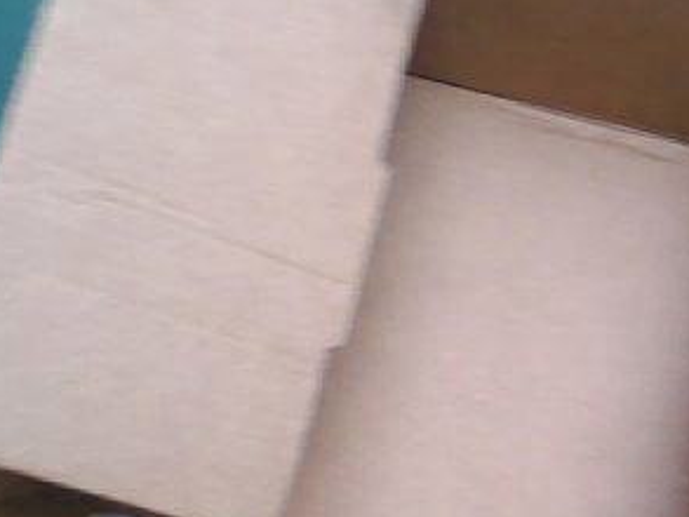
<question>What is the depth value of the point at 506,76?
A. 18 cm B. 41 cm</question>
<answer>B. 41 cm</answer>
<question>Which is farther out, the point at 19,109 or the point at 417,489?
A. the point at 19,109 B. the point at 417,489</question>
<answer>B. the point at 417,489</answer>
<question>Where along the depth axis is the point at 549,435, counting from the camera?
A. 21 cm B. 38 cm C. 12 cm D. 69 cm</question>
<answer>B. 38 cm</answer>
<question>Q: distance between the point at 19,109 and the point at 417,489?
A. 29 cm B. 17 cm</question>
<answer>B. 17 cm</answer>
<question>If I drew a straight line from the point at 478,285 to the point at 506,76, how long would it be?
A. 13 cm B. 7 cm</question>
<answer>B. 7 cm</answer>
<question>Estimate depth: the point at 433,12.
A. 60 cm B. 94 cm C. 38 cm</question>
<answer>C. 38 cm</answer>
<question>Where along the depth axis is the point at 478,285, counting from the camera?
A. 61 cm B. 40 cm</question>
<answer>B. 40 cm</answer>
